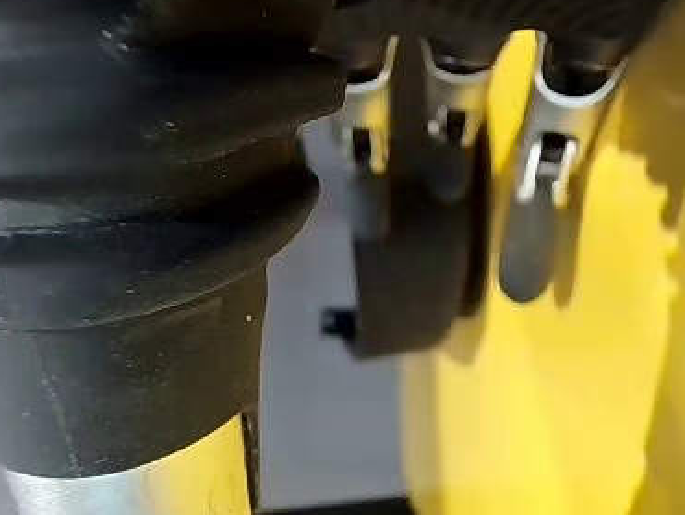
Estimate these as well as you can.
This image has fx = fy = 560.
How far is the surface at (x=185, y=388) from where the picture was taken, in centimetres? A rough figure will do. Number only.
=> 7
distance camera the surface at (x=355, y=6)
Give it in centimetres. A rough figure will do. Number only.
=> 8
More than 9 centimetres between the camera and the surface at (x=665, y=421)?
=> yes
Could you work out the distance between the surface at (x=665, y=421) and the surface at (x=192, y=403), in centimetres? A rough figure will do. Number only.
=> 13
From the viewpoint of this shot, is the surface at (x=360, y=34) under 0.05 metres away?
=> no
